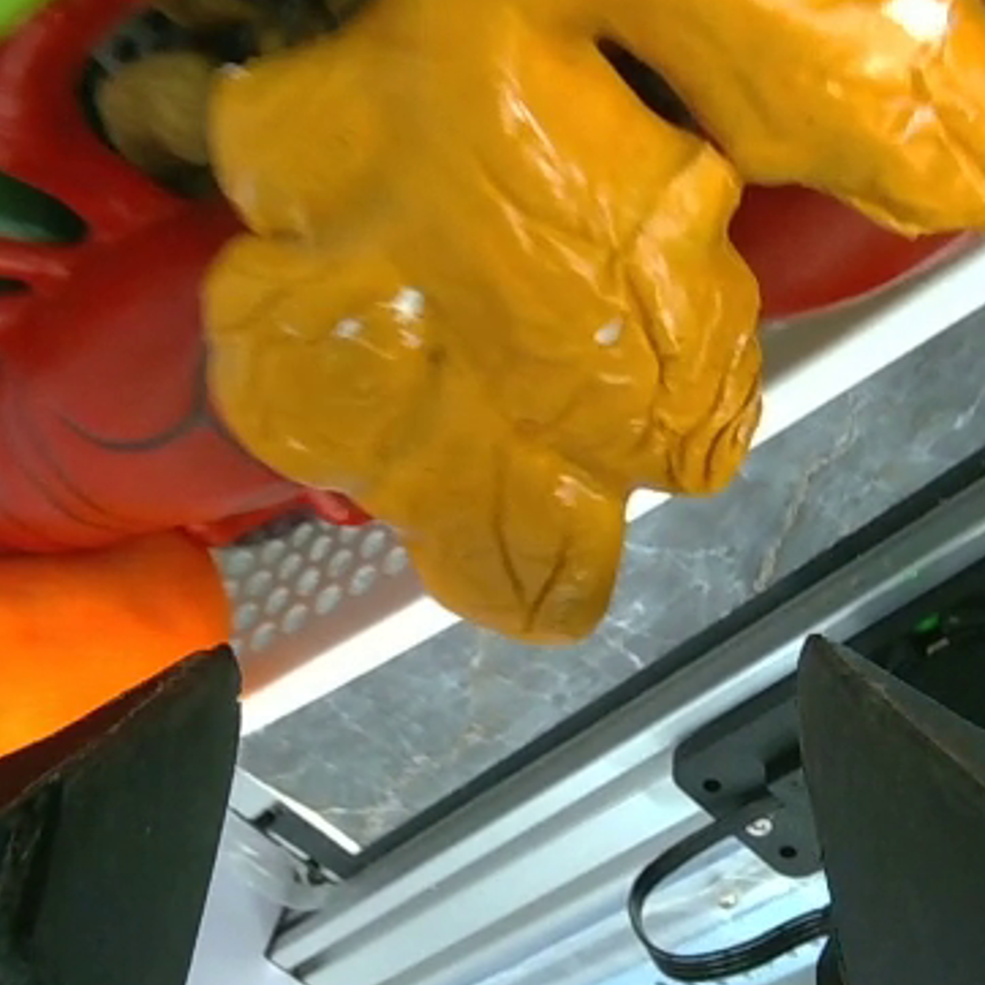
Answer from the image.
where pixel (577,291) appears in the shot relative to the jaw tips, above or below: above
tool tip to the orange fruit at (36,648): 11.4 centimetres
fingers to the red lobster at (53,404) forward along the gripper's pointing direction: 4.8 centimetres
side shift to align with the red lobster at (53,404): left: 7.7 centimetres
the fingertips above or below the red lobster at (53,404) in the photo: below
